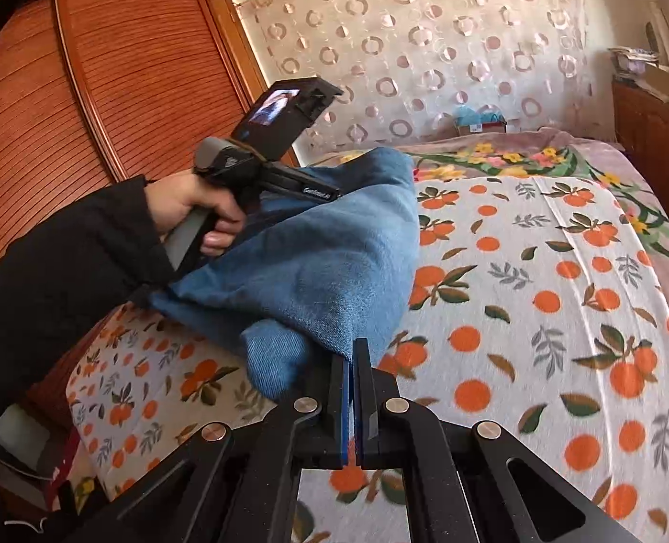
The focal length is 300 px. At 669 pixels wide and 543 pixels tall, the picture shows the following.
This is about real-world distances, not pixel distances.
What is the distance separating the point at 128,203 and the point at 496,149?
1.21m

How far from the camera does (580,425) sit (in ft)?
0.34

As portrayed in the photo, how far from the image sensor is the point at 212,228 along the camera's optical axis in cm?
25.5

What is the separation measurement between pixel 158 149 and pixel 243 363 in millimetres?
912

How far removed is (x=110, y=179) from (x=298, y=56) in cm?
164.0

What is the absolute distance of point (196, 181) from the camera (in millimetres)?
222

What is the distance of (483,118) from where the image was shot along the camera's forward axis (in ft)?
4.87

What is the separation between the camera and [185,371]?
24.7 centimetres

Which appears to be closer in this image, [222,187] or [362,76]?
[222,187]

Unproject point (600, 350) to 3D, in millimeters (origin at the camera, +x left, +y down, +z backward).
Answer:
(-163, 49, -124)

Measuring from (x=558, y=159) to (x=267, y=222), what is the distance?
1102 mm

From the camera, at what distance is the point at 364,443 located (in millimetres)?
69

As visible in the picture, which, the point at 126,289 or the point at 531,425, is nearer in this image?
the point at 531,425

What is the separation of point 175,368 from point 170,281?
85mm

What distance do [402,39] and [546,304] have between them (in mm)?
1941

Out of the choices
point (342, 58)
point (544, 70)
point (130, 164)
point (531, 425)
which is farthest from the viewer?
point (342, 58)

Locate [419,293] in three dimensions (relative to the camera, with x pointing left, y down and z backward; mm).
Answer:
(-66, 17, -224)

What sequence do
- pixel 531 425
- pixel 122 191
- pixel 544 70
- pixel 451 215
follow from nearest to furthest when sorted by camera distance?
pixel 531 425, pixel 122 191, pixel 451 215, pixel 544 70

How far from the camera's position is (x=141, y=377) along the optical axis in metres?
0.26

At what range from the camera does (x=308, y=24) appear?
150.4 centimetres

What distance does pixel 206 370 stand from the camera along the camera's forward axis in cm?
23.9

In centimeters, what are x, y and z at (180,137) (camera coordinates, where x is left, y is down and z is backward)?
(55.0, -47.1, -88.4)

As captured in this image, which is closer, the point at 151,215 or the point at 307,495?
the point at 307,495
